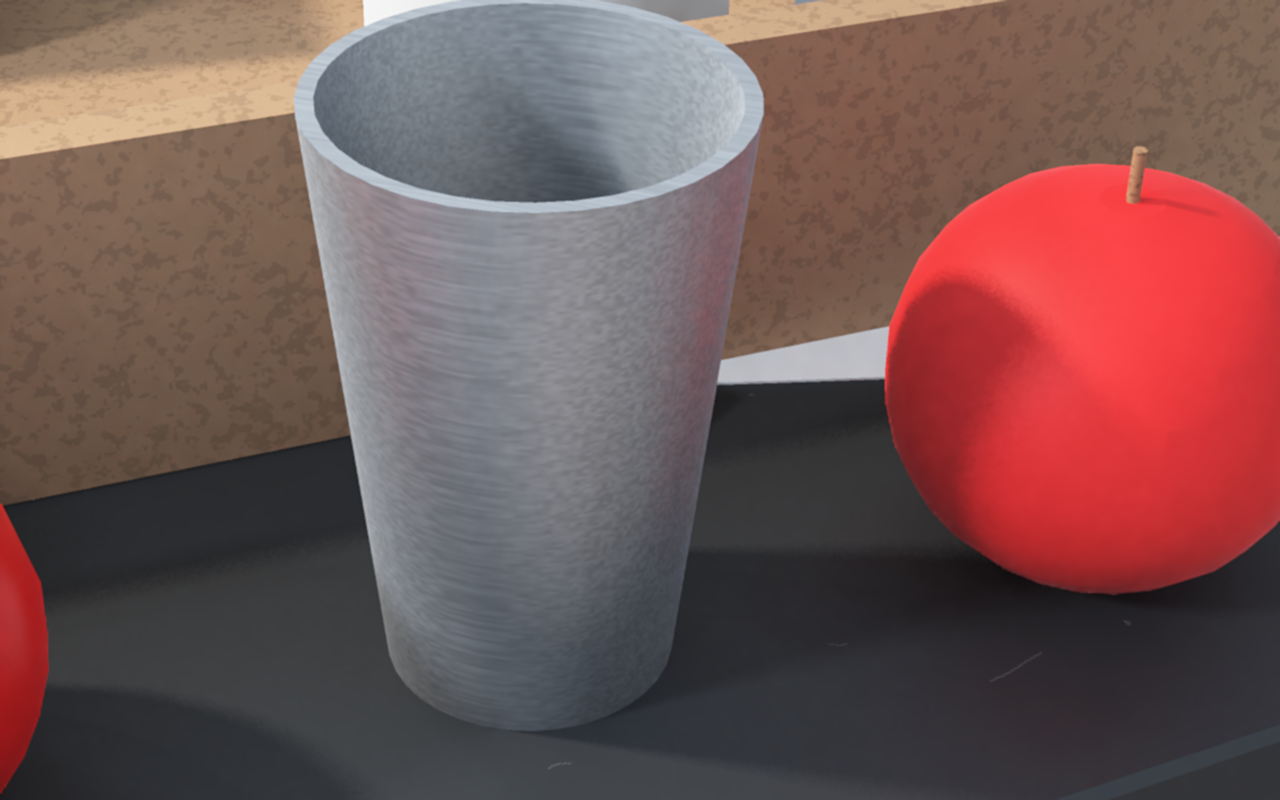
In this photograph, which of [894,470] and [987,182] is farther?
[987,182]

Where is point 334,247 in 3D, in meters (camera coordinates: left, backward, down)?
(0.048, -0.388, -0.024)

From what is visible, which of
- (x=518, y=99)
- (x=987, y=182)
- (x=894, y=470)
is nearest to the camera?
(x=518, y=99)

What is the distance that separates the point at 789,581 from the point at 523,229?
5.11 inches

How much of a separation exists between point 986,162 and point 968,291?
99 mm

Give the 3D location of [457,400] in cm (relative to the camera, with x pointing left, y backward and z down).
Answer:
(2.9, -38.9, 0.0)

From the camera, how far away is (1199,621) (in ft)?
1.526

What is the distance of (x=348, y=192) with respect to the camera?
14.78 inches

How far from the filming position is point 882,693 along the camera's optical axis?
0.446 meters

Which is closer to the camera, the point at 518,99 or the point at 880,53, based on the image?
the point at 518,99

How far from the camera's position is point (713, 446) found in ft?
1.667

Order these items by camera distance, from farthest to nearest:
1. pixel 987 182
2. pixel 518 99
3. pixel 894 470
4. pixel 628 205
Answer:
1. pixel 987 182
2. pixel 894 470
3. pixel 518 99
4. pixel 628 205

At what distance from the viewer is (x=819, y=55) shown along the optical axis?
501 mm

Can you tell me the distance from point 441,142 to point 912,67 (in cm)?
12.4

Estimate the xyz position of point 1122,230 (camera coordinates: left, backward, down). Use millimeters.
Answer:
(-84, -436, -30)

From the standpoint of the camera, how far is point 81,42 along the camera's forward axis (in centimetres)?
64.6

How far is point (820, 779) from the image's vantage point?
427 mm

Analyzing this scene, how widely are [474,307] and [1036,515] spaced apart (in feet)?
0.383

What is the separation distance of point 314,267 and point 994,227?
0.433ft

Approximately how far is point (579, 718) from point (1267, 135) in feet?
0.743

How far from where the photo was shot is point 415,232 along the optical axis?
1.217 ft

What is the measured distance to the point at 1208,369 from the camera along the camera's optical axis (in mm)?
425

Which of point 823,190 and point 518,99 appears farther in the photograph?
point 823,190
